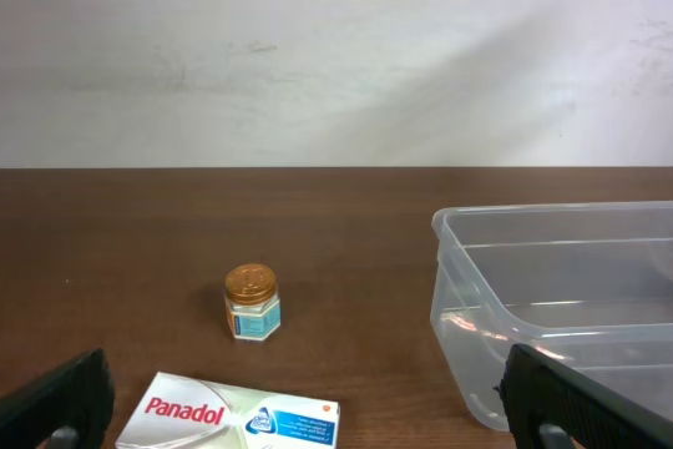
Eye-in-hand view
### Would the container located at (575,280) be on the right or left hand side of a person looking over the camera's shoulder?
right

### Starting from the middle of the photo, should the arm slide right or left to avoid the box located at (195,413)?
right

